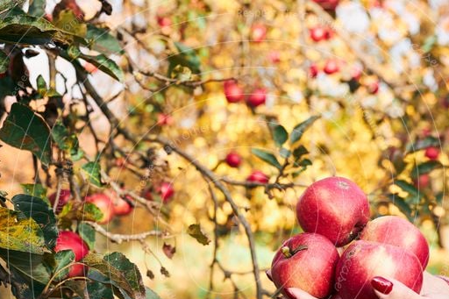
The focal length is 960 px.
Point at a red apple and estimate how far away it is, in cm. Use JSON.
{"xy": [373, 266], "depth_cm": 89.6}
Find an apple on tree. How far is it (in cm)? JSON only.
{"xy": [75, 247], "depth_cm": 94.8}
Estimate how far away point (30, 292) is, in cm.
85.8
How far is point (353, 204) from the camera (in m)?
0.966
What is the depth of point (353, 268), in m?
0.909
